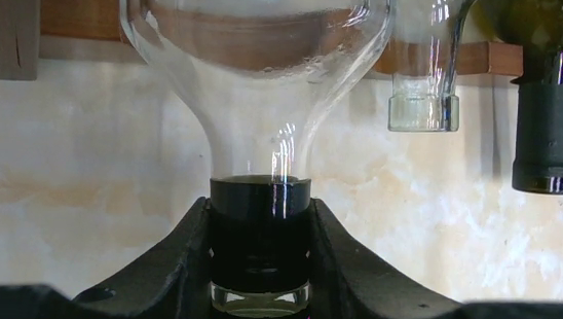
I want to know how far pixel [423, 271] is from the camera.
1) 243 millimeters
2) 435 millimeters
1) 243 millimeters
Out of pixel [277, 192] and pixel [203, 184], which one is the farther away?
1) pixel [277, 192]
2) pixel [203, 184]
2) pixel [203, 184]
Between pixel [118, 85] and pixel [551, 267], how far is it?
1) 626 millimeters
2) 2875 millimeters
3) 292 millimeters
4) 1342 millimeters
3) 292 millimeters
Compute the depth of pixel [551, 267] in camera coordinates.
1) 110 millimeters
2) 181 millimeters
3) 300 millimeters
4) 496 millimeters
3) 300 millimeters
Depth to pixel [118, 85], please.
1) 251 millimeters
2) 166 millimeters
2) 166 millimeters
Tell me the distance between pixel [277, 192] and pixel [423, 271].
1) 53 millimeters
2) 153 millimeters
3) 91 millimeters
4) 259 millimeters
2) 153 millimeters
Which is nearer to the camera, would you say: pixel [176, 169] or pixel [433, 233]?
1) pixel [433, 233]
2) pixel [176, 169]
2) pixel [176, 169]
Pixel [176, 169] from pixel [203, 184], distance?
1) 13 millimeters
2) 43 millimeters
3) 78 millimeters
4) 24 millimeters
1) 13 millimeters
